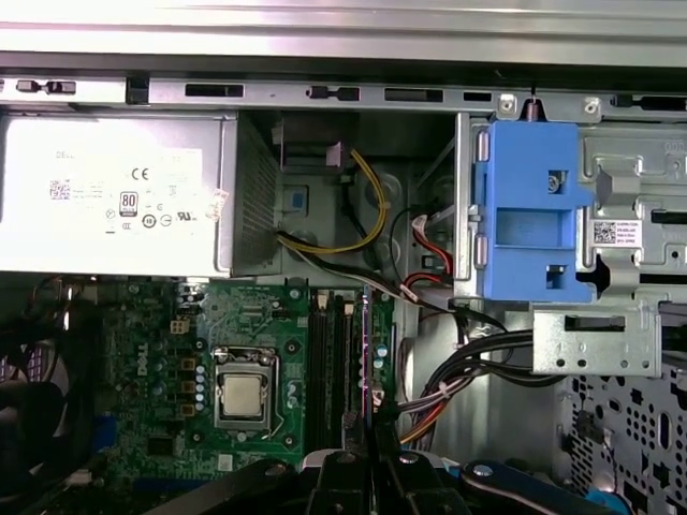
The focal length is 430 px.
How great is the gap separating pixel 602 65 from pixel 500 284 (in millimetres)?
108

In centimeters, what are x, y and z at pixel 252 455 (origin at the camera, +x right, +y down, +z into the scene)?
(-7.3, 15.6, 34.0)

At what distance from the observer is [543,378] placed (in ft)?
0.78

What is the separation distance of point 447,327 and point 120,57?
11.44 inches

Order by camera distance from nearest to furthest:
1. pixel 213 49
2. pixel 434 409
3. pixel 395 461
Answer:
pixel 395 461, pixel 213 49, pixel 434 409

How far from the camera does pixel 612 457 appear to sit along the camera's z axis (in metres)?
0.29

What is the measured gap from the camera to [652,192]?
198 millimetres

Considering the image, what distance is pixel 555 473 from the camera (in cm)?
35.4

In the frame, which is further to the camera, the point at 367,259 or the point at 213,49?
the point at 367,259

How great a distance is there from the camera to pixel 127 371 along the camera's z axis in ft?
1.12

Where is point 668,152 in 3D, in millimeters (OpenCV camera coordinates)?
(154, -52, 199)

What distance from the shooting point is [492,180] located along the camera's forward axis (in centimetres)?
19.1

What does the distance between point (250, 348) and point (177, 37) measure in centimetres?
22.7

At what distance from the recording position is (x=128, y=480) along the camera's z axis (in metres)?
0.34

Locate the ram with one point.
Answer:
[366,353]

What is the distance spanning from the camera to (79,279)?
1.001ft

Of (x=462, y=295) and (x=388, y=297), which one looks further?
(x=388, y=297)
